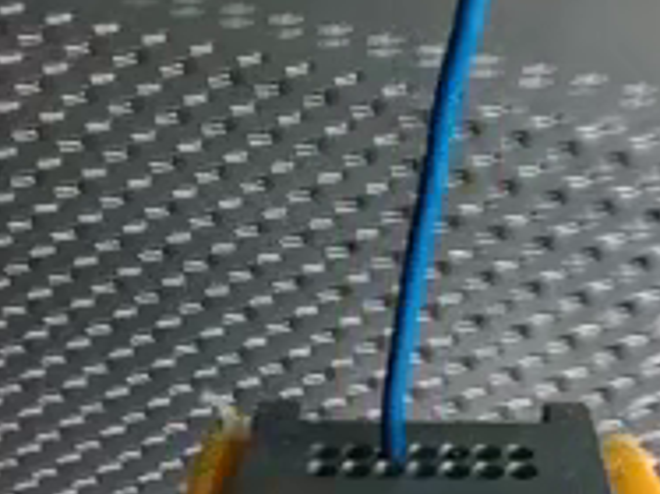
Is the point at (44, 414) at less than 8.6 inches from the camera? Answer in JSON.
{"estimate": false}
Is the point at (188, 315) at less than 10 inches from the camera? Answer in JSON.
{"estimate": false}
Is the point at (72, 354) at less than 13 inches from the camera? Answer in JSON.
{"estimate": false}
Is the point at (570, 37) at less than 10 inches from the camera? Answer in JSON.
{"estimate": false}
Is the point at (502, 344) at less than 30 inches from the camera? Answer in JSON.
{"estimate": true}
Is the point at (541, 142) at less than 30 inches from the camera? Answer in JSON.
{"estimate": true}
